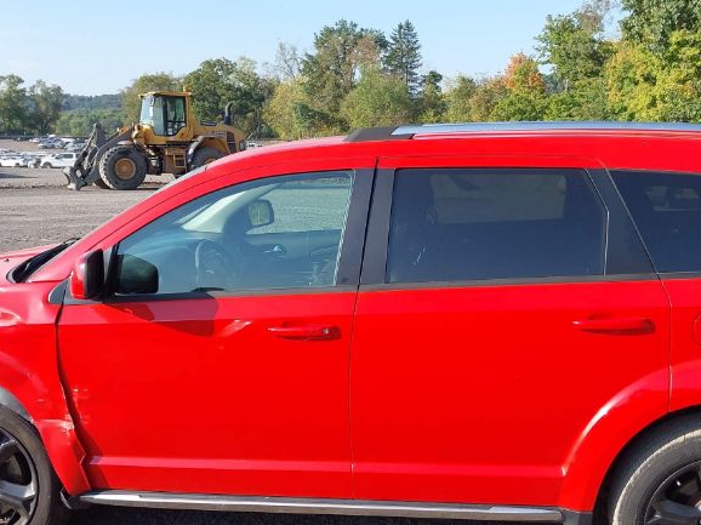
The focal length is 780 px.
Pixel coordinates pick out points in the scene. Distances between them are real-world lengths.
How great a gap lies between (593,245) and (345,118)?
249 feet

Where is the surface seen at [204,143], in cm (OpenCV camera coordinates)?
(-498, -406, 2714)

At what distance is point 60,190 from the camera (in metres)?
27.4

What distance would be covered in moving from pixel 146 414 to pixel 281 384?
0.59 meters

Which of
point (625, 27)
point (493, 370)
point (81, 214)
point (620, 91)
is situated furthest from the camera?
point (620, 91)

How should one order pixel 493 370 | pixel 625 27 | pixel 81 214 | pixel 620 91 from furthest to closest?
1. pixel 620 91
2. pixel 625 27
3. pixel 81 214
4. pixel 493 370

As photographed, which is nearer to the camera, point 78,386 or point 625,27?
point 78,386

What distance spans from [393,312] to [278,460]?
77cm

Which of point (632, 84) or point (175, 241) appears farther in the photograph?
point (632, 84)

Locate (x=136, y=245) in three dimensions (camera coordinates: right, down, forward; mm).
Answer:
(-890, -70, 3312)

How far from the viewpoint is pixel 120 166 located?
2575 cm

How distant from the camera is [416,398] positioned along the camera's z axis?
2.98 metres

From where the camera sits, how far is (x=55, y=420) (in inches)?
129

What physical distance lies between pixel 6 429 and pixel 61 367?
0.40 metres

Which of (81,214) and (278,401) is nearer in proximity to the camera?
(278,401)

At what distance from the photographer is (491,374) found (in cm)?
291

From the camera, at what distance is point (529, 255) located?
118 inches

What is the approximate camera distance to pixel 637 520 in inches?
114

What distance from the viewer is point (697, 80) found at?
31071 millimetres

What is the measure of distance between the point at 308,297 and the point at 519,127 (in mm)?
1180

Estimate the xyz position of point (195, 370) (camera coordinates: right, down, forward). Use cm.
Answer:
(-61, 43, 312)

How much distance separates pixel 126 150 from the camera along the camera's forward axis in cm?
2573

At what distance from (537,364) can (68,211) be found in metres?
17.9
